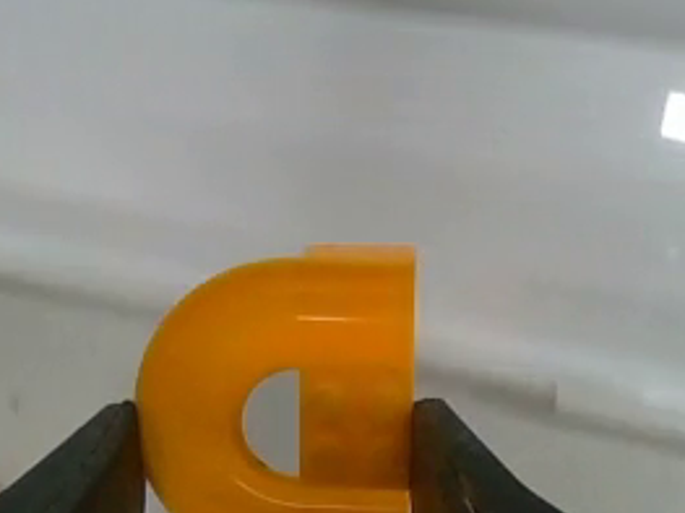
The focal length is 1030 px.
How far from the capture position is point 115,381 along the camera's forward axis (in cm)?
25.6

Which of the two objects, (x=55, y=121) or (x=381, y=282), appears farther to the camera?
(x=55, y=121)

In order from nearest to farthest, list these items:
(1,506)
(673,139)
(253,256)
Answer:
(1,506)
(673,139)
(253,256)

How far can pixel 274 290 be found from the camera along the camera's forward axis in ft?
0.458

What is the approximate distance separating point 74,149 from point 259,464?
0.456 ft

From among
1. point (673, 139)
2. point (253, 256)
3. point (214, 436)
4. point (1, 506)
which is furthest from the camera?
point (253, 256)

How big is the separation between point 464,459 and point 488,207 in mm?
124

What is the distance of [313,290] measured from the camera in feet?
0.459

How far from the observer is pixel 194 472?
0.141 meters

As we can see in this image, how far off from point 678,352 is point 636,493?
3.3cm

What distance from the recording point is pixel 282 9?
245 millimetres

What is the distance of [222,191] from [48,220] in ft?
0.156

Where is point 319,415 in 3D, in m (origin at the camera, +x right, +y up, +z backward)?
(-0.003, -0.022, -0.140)

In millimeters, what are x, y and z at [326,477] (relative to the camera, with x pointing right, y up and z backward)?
(-2, -31, -142)

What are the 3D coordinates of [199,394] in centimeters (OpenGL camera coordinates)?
(-1.9, -1.9, -13.9)

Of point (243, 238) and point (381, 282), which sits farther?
point (243, 238)

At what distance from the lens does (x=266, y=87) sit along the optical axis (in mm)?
246

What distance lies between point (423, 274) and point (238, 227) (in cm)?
4.6

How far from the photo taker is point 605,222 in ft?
0.745

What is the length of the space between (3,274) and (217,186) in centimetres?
6.2

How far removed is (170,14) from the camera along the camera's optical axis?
0.252m

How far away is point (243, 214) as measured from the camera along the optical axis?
0.811ft

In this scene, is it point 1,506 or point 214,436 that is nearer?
point 1,506
